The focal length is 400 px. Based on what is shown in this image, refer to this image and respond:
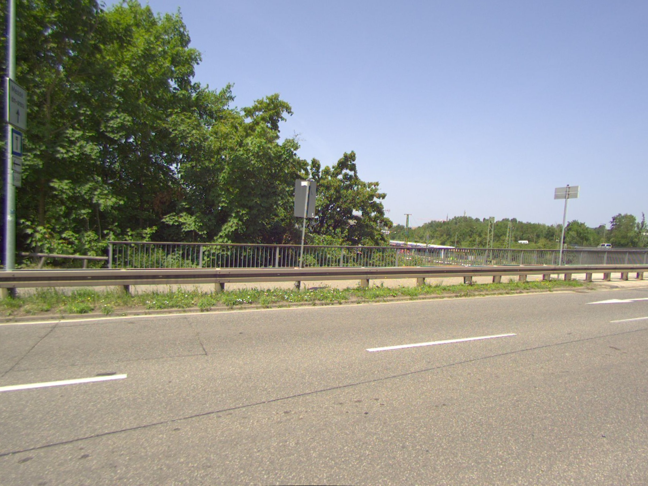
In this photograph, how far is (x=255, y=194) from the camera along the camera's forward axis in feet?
41.9

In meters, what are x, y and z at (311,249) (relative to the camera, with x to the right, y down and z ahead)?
(-0.49, 0.25, 15.13)

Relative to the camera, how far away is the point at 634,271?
59.3 feet

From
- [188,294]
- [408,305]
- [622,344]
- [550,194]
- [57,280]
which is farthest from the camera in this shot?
[550,194]

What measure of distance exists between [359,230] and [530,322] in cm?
1004

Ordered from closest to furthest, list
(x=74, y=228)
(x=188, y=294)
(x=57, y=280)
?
(x=57, y=280)
(x=188, y=294)
(x=74, y=228)

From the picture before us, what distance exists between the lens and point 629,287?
1467 centimetres

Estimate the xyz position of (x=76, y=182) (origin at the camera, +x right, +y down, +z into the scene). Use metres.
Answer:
(-7.22, -1.69, 11.46)

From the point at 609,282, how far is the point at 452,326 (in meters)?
11.9

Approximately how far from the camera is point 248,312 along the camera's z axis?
788 cm

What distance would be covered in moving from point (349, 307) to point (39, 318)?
5.84 m

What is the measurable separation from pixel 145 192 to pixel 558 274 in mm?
15366

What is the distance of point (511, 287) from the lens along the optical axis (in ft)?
42.0

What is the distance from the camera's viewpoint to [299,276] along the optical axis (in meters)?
9.78

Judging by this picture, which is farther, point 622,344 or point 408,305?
point 408,305

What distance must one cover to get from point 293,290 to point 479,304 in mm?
4486

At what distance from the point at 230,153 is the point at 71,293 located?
622 centimetres

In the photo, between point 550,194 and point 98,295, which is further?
point 550,194

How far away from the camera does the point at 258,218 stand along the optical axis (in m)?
14.4

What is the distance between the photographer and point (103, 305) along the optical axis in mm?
7475

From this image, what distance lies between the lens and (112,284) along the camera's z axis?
951 cm

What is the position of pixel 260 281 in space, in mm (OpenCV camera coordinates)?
(-1840, 1058, 11380)

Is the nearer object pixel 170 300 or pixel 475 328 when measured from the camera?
pixel 475 328
